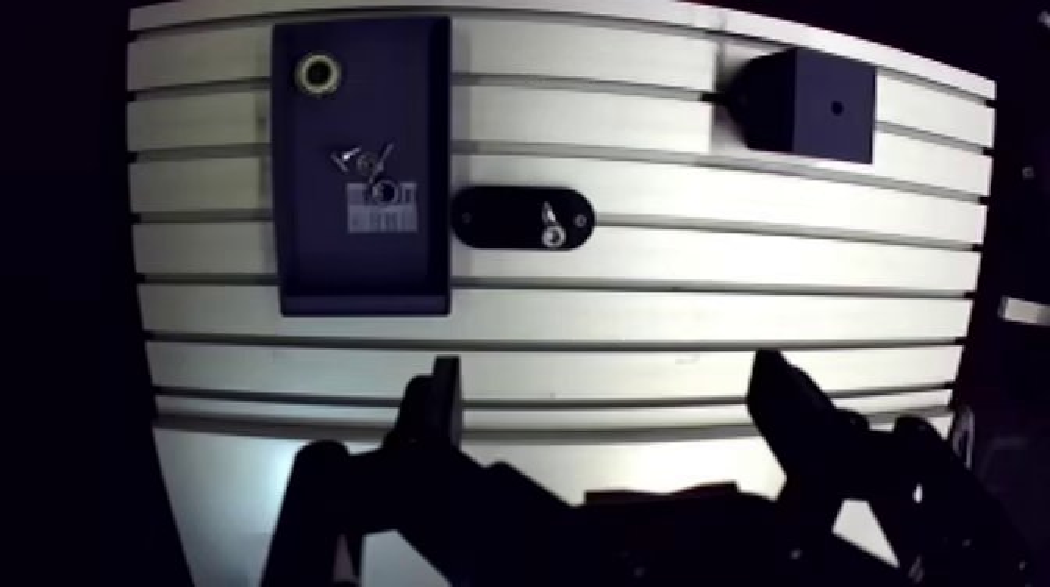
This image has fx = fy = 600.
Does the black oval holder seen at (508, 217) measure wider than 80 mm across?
no
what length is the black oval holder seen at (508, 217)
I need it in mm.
103 mm end to end.
